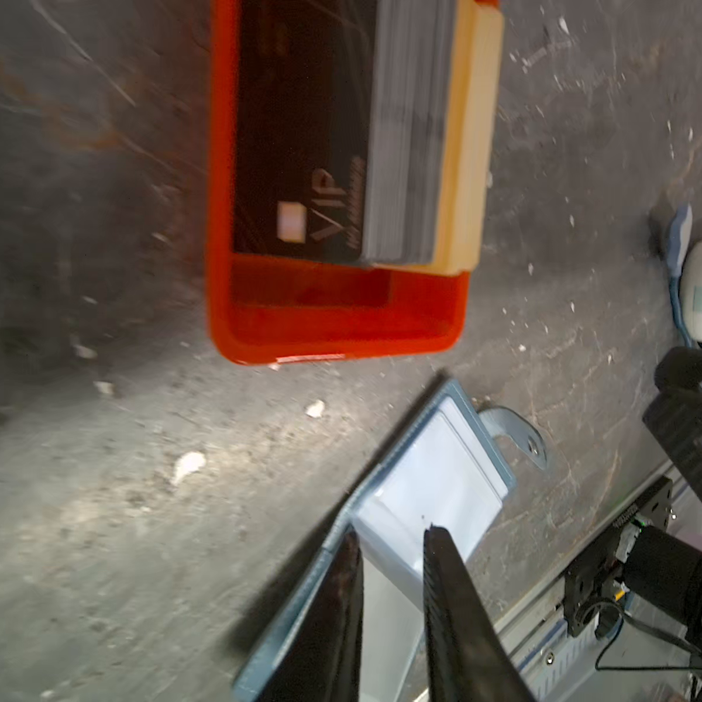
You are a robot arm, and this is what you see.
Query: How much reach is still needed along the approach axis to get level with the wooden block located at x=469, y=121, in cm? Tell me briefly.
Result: Approx. 9.4 cm.
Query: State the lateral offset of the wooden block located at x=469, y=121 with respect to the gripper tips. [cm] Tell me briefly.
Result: Should be 2.8 cm to the right.
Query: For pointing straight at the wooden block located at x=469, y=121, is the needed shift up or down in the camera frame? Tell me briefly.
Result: Move up in the image.
